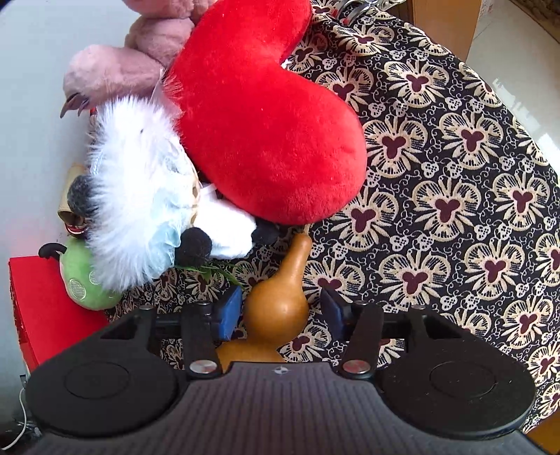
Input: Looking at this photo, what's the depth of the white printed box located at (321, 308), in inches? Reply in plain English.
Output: This image doesn't seem to have a white printed box in it.
Input: Find a gourd. Give the pixel, then the depth in inches.
Output: (280, 301), 4.7 inches
